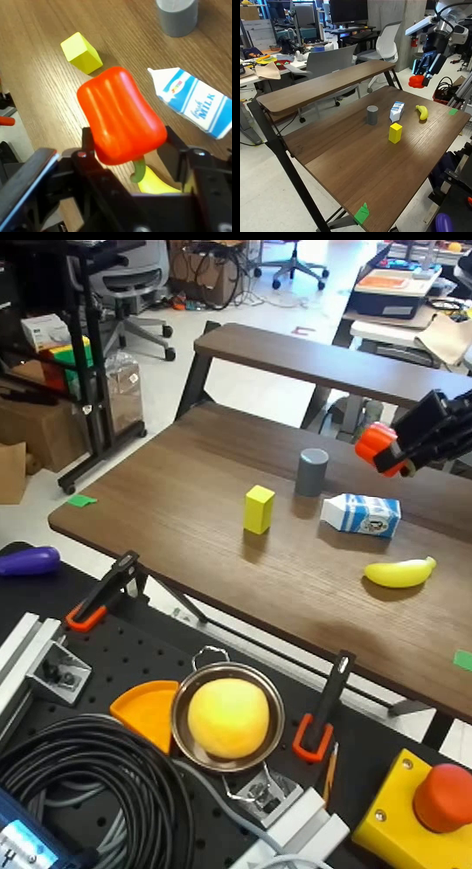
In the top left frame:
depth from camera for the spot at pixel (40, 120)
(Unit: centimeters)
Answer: The camera is 36.6 cm from the spot at pixel (40, 120).
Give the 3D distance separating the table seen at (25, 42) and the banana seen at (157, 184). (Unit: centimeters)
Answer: Looks like 31.3 cm.
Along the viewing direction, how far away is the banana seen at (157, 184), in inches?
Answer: I'd estimate 11.1 in.
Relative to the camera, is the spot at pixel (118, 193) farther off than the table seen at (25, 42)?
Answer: No.
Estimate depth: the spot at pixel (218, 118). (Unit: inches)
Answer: I'd estimate 10.0 in.
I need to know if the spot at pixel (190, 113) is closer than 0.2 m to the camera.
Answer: No.
